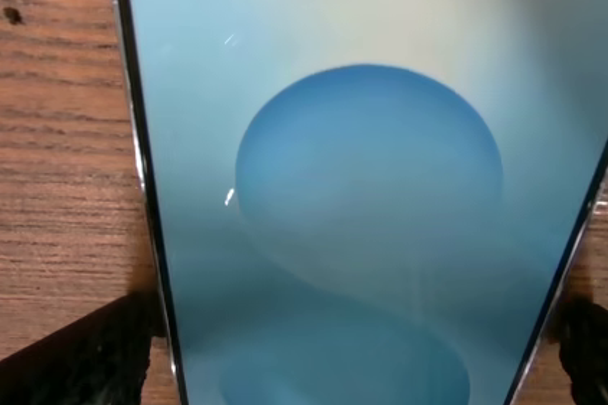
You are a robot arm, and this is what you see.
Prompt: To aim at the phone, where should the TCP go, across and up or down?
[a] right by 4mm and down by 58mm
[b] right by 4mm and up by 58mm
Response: b

